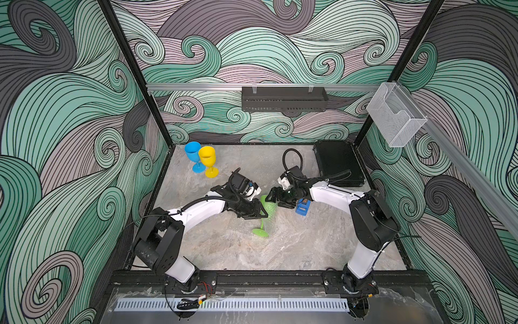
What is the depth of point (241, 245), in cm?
84.5
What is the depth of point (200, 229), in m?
0.894
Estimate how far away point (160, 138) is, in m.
1.174
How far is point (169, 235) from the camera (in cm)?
43.6
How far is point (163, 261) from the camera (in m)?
0.433
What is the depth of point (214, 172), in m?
1.096
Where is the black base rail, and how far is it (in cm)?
(271, 278), 76.4 cm
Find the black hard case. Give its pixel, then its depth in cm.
(346, 169), 63.4 cm
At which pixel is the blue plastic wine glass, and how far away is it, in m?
(193, 148), 1.017 m
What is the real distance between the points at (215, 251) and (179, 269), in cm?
28.0
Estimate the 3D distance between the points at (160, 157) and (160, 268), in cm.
85.8
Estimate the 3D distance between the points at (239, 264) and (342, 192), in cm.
51.0
